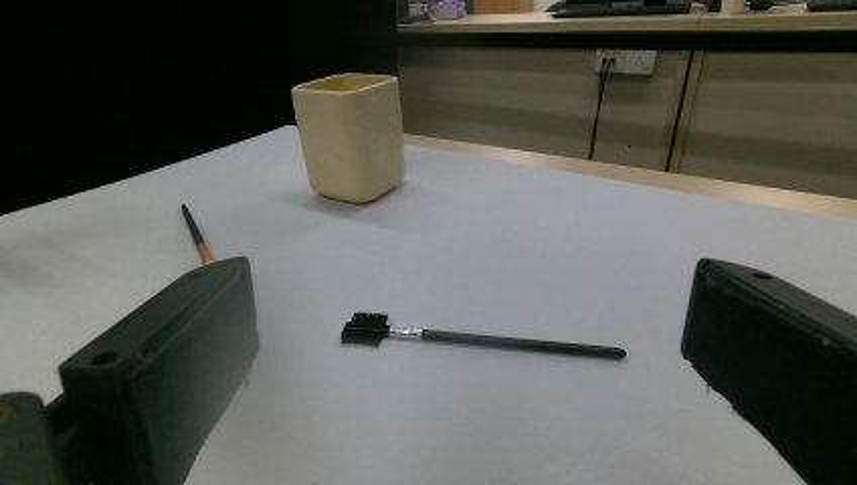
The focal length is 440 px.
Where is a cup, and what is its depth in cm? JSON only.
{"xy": [346, 104], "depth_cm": 38.0}
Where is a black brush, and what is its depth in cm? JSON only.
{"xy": [366, 328], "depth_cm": 27.0}
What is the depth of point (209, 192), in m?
0.487
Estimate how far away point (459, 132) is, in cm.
172.7
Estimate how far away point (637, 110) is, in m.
1.381
